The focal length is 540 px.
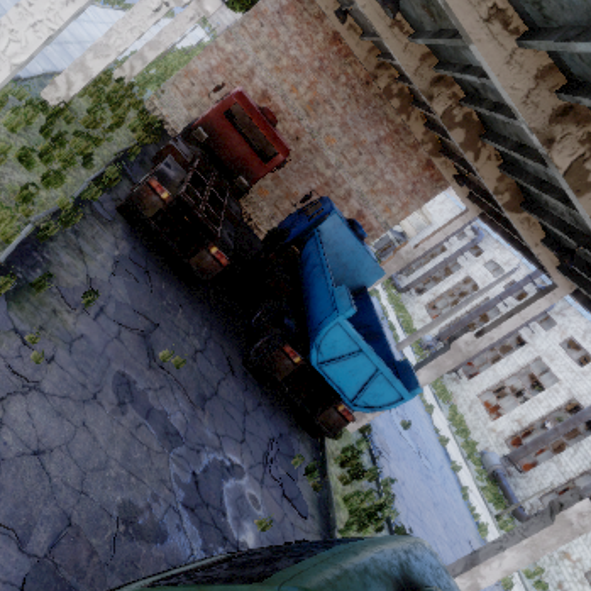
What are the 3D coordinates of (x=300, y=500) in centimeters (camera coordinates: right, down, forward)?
(5, 417, 1238)

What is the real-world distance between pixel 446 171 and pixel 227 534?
16.5 m

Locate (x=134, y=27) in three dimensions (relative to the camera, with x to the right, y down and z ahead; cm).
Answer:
(-396, -660, 1219)

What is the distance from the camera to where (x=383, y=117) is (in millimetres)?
21103

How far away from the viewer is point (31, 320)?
8.17 metres

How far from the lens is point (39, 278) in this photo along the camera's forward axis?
8.45 meters

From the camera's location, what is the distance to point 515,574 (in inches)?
1006

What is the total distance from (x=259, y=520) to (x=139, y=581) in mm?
6514

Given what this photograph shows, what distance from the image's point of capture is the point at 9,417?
692 cm

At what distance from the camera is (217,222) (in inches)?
537

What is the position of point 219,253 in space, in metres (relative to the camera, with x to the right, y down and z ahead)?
(-1.86, -1.10, 12.91)

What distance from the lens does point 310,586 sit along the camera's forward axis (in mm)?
3528

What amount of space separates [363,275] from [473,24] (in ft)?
37.7

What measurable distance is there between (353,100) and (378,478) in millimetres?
13439

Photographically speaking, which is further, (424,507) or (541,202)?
(424,507)

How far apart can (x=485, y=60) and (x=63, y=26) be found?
239 inches

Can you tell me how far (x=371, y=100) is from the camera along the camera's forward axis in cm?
2076

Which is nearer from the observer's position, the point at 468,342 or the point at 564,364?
the point at 468,342

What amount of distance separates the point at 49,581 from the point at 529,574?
1030 inches

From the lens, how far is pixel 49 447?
724 centimetres

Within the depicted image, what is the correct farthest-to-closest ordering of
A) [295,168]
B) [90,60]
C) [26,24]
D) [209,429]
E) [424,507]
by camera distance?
[295,168]
[424,507]
[90,60]
[209,429]
[26,24]

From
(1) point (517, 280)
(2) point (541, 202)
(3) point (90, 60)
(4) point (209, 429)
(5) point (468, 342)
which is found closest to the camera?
(4) point (209, 429)

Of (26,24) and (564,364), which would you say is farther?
(564,364)
